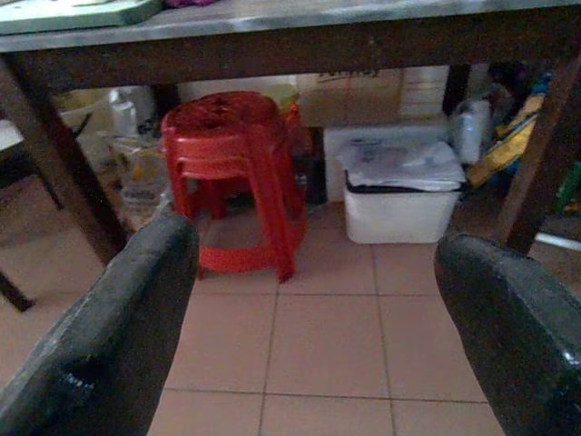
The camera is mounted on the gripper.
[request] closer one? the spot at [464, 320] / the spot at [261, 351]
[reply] spot at [464, 320]
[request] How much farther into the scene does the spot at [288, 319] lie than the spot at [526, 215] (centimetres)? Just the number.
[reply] 20.4
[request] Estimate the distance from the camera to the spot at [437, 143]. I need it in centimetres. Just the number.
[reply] 104.7
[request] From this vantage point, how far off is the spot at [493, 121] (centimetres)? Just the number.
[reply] 108.8
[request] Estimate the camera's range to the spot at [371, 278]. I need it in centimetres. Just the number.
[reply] 105.3
